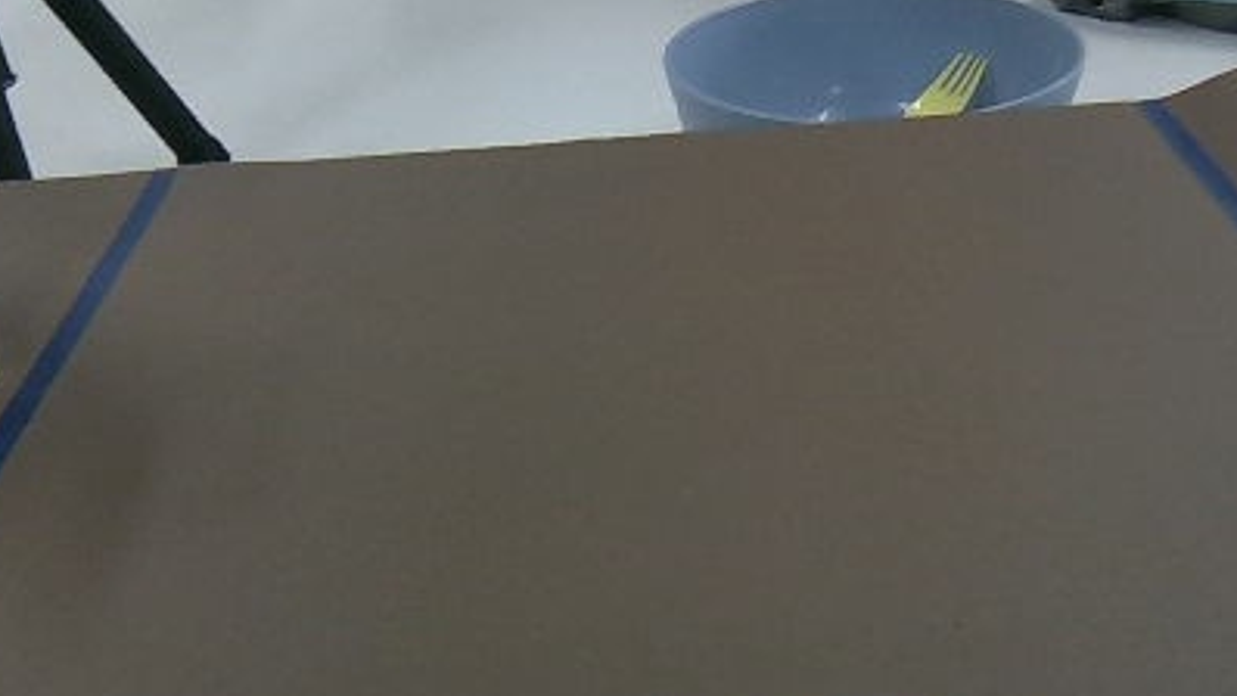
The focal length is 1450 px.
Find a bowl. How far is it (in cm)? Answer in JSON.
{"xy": [815, 54], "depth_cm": 74.4}
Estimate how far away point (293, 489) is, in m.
0.39
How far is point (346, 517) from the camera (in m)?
0.38
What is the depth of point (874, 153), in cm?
55.4
